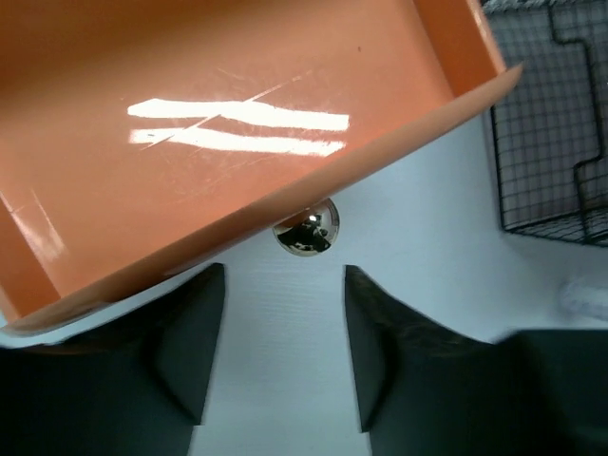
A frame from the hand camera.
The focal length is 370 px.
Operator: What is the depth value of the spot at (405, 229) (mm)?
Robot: It's about 356 millimeters away.
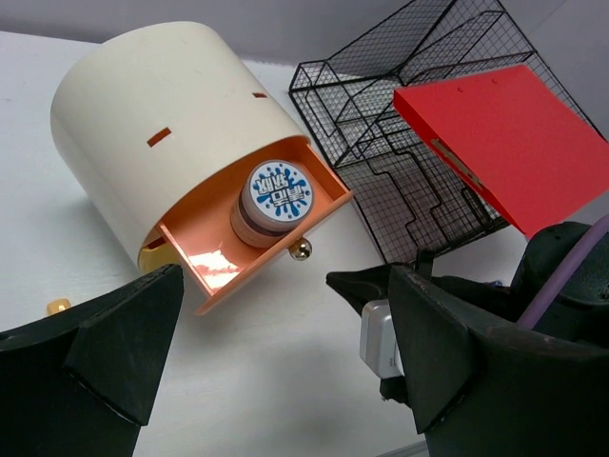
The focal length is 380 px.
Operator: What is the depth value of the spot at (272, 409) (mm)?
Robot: It's about 495 millimeters away.
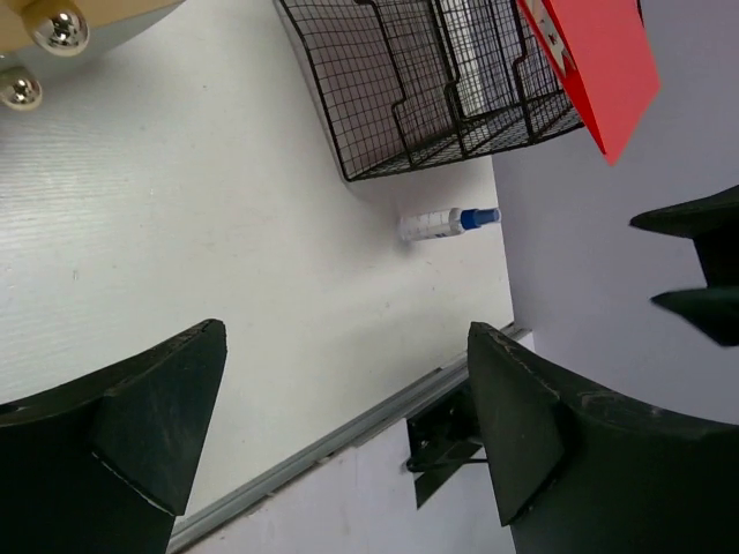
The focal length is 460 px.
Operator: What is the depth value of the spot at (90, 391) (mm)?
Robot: It's about 87 millimeters away.
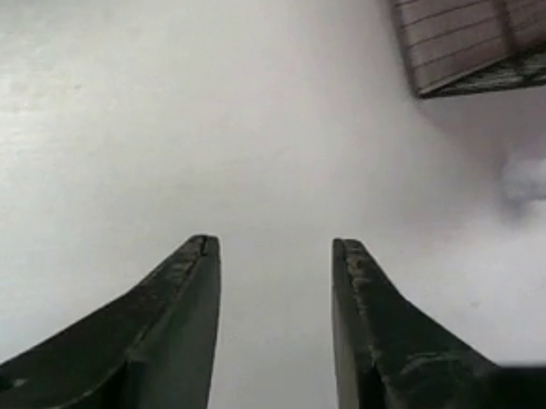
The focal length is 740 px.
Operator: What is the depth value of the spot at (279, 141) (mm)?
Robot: It's about 438 millimeters away.
